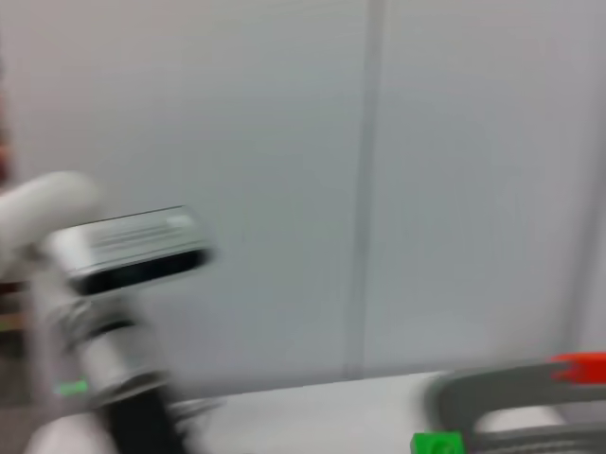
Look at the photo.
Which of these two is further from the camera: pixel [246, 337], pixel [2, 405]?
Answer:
Pixel [2, 405].
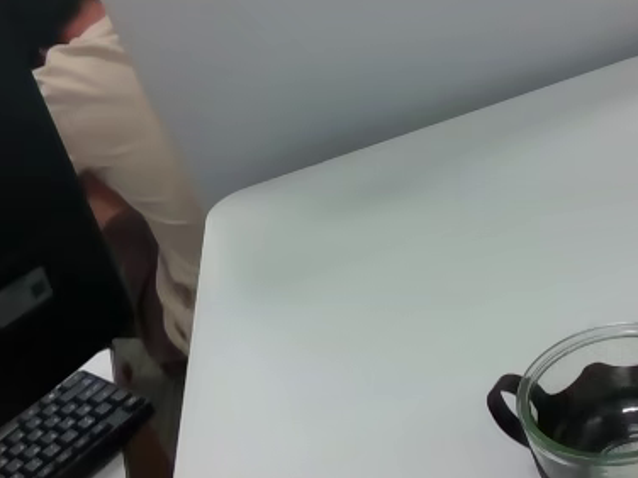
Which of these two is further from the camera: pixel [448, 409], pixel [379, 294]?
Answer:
Pixel [379, 294].
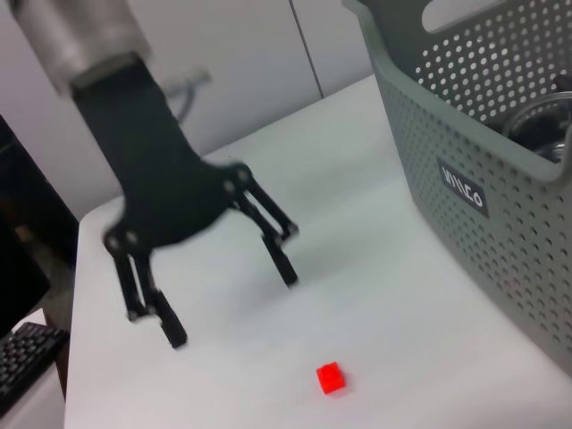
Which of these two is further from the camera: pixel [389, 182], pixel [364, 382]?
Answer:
Pixel [389, 182].
